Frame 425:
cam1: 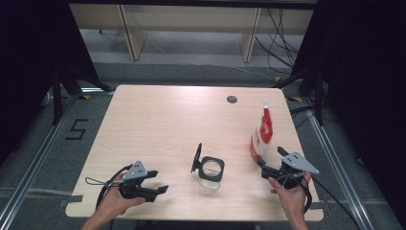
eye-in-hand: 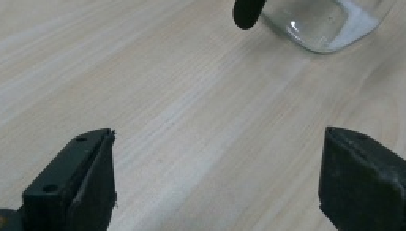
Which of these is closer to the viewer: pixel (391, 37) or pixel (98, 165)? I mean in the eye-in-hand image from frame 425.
Pixel (98, 165).

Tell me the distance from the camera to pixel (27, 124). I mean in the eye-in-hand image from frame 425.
Approx. 15.0 cm.

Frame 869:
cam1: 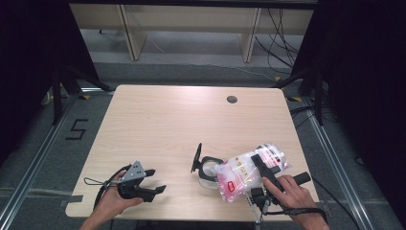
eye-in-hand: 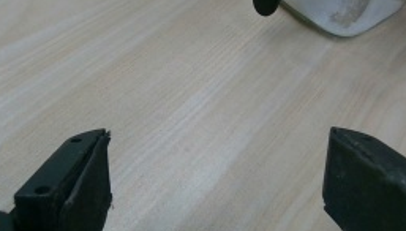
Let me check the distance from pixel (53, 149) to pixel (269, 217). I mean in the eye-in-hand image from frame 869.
Approx. 9.4 cm.

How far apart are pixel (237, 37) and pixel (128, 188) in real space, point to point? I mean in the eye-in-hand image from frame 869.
Approx. 10.8 cm.

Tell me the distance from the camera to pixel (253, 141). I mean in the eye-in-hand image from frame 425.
Approx. 16.4 cm.

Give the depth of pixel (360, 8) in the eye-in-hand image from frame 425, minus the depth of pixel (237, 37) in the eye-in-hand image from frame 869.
3.5 cm.

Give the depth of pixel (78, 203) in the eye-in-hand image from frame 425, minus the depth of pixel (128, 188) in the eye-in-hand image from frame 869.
-6.7 cm.

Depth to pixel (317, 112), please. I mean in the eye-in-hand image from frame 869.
Approx. 16.9 cm.

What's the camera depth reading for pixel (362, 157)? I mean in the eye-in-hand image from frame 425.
Approx. 8.1 cm.

